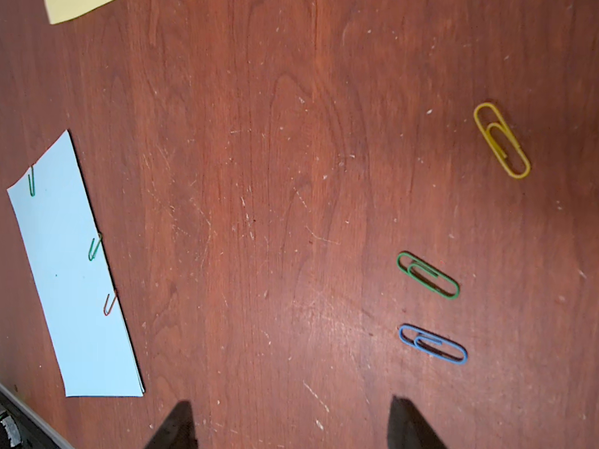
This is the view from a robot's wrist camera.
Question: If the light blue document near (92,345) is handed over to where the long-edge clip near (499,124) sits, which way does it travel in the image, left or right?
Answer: right

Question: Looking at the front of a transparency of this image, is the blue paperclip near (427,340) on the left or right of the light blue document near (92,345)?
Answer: right

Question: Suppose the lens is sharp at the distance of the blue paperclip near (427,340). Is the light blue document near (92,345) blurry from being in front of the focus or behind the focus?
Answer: behind the focus

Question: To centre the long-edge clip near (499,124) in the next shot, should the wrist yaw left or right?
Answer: right

